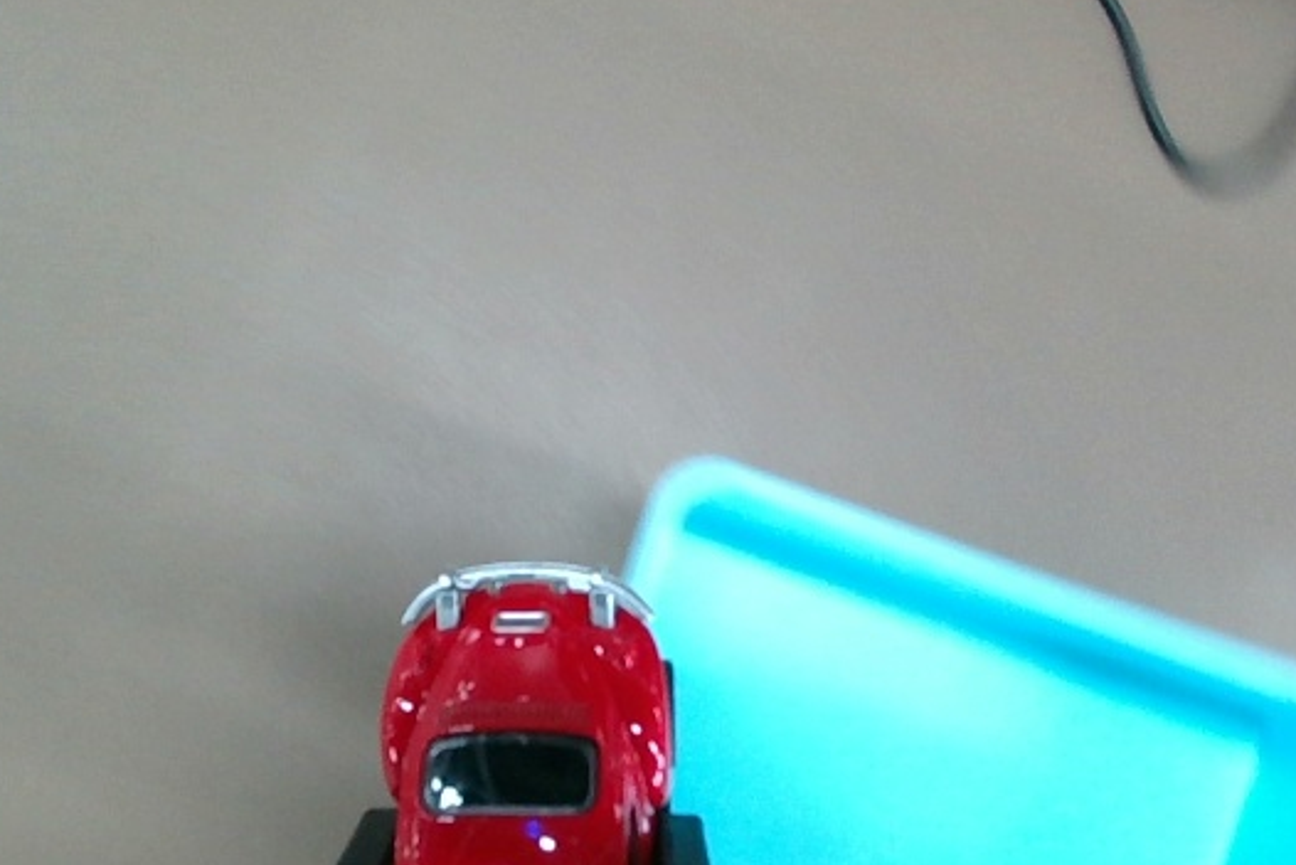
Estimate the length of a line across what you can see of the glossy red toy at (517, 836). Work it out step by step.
Physical span ≈ 3.9 cm
Opposite edges: (395, 836), (659, 836)
Span in the image = 659 - 395 = 264 px
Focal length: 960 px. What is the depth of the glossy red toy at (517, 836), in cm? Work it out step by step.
Depth = focal length × physical span / span in the image = 960 × 3.9 / 264 = 14.2 cm
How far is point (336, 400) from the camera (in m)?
0.31
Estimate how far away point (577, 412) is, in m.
0.31
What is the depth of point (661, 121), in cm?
31.0
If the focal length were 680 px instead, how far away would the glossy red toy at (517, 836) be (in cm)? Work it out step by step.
Depth = focal length × physical span / span in the image = 680 × 3.9 / 264 = 10.0 cm
